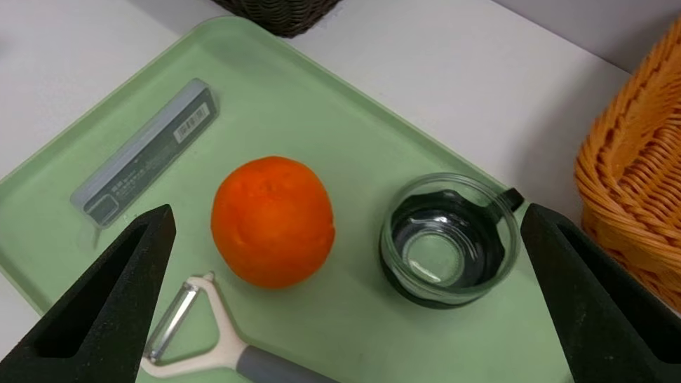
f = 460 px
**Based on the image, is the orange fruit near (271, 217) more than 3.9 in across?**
No

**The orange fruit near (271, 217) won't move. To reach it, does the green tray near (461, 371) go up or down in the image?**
Up

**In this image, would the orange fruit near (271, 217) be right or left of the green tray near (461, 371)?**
Left

